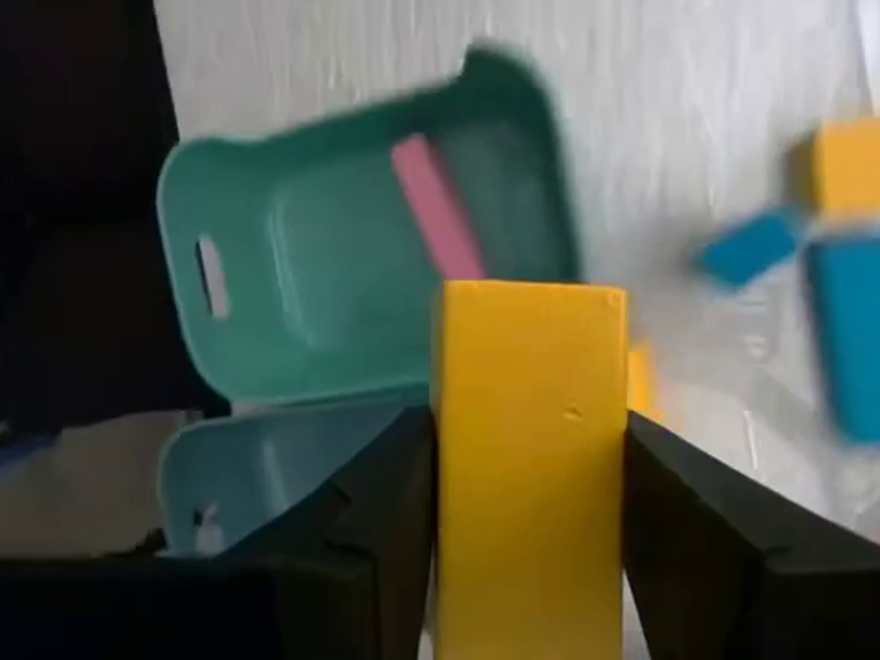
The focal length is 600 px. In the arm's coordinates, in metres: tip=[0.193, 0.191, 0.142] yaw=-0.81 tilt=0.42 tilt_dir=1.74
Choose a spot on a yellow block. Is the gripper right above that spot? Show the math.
Yellow block: pixel (527, 457)
Where the gripper would land: (527, 432)
Offset right in the picture ≈ 0.006 m
Offset up in the picture ≈ 0.002 m
Picture right, in the arm's axes = (cos(yaw), sin(yaw)) = (cos(-0.81), sin(-0.81)) = (0.689, -0.724)
Picture up, in the arm's axes = (-sin(yaw), cos(yaw)) = (0.724, 0.689)
Move = offset right · picture right + offset up · picture up = 0.006 · (0.689, -0.724) + 0.002 · (0.724, 0.689) = (0.006, -0.003) m
New position = tip + move = (0.193, 0.191) + (0.006, -0.003) = (0.199, 0.188) m
Distance to move = √(0.006² + (-0.003)²) = 0.007 m
Lined up (within 0.02 m)? 0.007 < 0.02, so yes
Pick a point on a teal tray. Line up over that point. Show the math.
Teal tray: pixel (308, 257)
Where the gripper would land: (527, 432)
Offset right in the picture ≈ -0.143 m
Offset up in the picture ≈ 0.030 m
Picture right, in the arm's axes = (cos(yaw), sin(yaw)) = (cos(-0.81), sin(-0.81)) = (0.689, -0.724)
Picture up, in the arm's axes = (-sin(yaw), cos(yaw)) = (0.724, 0.689)
Move = offset right · picture right + offset up · picture up = -0.143 · (0.689, -0.724) + 0.030 · (0.724, 0.689) = (-0.077, 0.124) m
New position = tip + move = (0.193, 0.191) + (-0.077, 0.124) = (0.116, 0.315) m
Distance to move = √((-0.077)² + 0.124²) = 0.146 m
Lined up before the move (within 0.02 m)? 0.146 ≥ 0.02, so no
